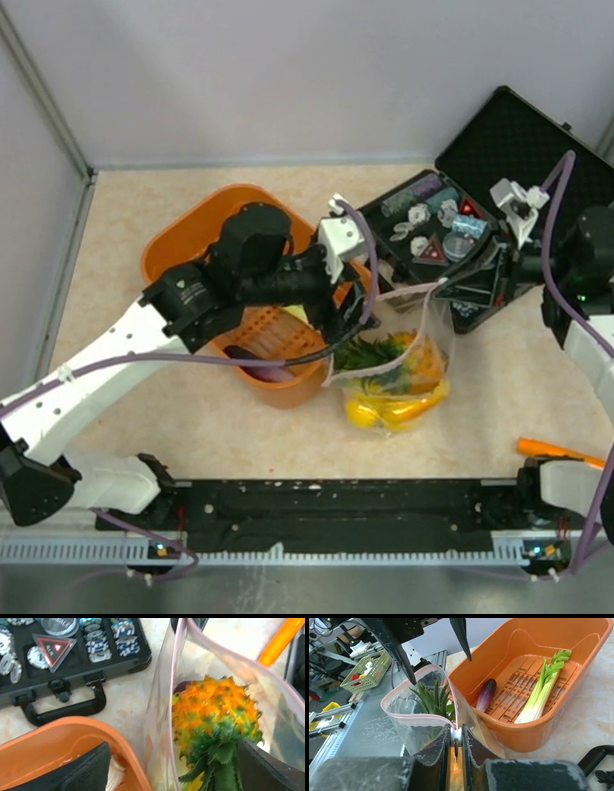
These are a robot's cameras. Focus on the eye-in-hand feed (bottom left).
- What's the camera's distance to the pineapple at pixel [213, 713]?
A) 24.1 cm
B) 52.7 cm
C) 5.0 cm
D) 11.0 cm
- A
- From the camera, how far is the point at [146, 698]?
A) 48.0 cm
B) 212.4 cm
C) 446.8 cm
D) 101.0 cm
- A
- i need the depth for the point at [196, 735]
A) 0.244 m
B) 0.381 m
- A
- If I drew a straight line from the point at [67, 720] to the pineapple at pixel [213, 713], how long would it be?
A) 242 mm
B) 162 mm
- B
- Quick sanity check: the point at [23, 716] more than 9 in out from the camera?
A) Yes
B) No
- A
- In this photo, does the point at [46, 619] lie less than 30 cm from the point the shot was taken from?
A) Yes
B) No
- B
